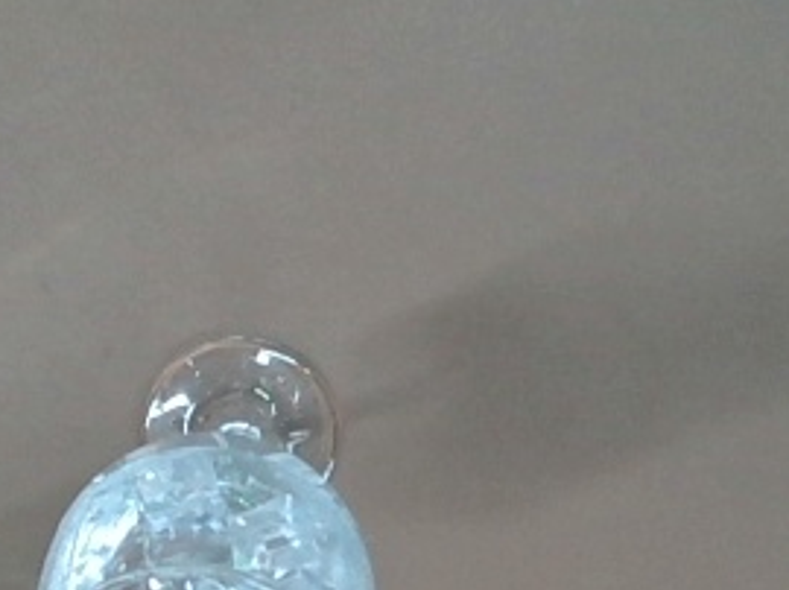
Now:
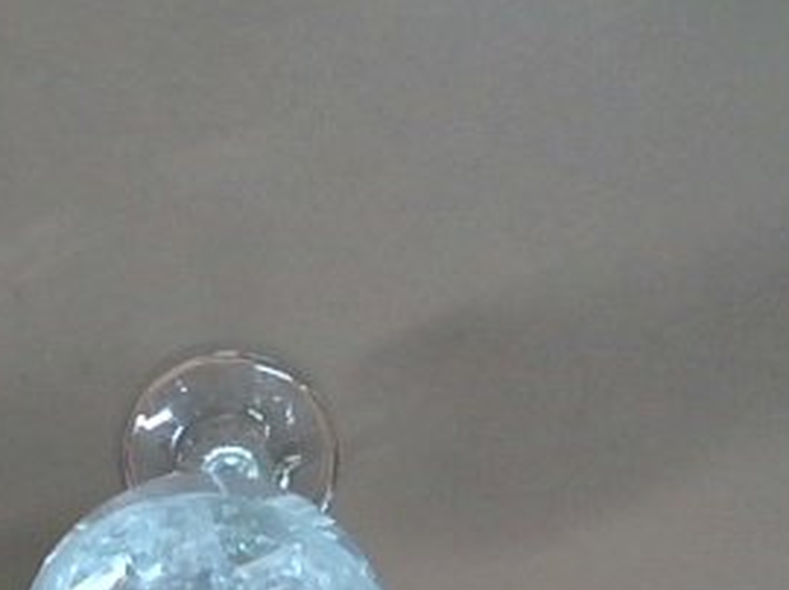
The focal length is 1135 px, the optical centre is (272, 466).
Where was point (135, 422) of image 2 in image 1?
[153, 403]
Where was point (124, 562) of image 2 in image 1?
[136, 509]
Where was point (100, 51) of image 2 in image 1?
[118, 66]
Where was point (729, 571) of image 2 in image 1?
[702, 535]
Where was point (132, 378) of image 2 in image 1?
[150, 362]
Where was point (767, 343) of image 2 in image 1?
[731, 323]
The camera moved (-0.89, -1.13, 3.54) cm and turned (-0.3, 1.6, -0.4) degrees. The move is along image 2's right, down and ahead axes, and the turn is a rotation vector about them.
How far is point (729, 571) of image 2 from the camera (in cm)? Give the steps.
Same point in image 1: (702, 535)
Lens distortion: small
Corrected for the turn = (702, 535) rotated by (0.3, -1.6, 0.4) degrees = (666, 531)
Disparity in x = 666 - 729 = -63 px
Pixels from centre = 666 - 272 = 394 px
Depth = (focal length · move right - pixels from centre · move ahead) / disparity = (1135 · (-0.89) - 394 · 3.54) / (-63) = (-1010.15 - 1394.76) / (-63) = -2404.91 / (-63) = 38.2 cm
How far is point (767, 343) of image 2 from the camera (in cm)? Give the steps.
Same point in image 1: (731, 323)
Lens distortion: small
Corrected for the turn = (731, 323) rotated by (0.3, -1.6, 0.4) degrees = (696, 322)
Disparity in x = 696 - 767 = -71 px
Pixels from centre = 696 - 272 = 424 px
Depth = (focal length · move right - pixels from centre · move ahead) / disparity = (1135 · (-0.89) - 424 · 3.54) / (-71) = (-1010.15 - 1500.96) / (-71) = -2511.11 / (-71) = 35.4 cm
